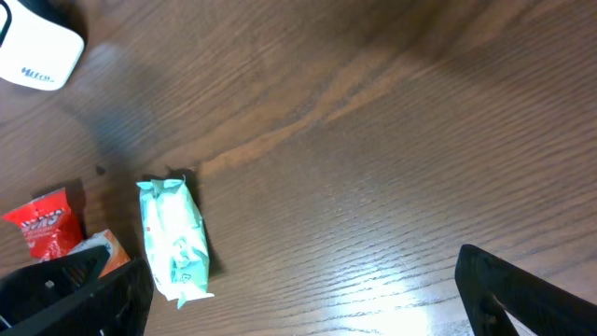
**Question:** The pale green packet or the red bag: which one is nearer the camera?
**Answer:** pale green packet

